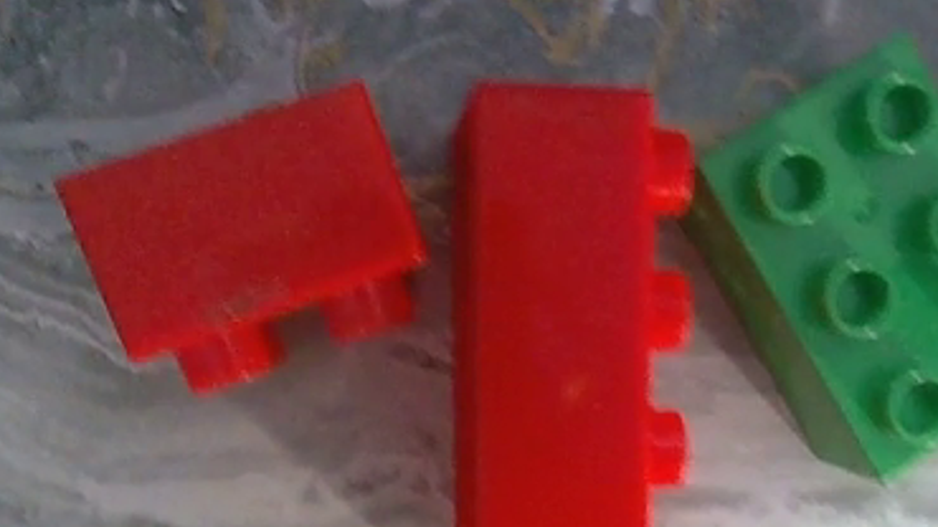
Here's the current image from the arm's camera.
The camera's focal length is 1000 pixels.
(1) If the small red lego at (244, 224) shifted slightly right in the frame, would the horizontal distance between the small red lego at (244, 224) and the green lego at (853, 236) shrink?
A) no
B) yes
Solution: B) yes
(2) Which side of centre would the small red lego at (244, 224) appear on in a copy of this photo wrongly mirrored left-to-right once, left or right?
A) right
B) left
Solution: A) right
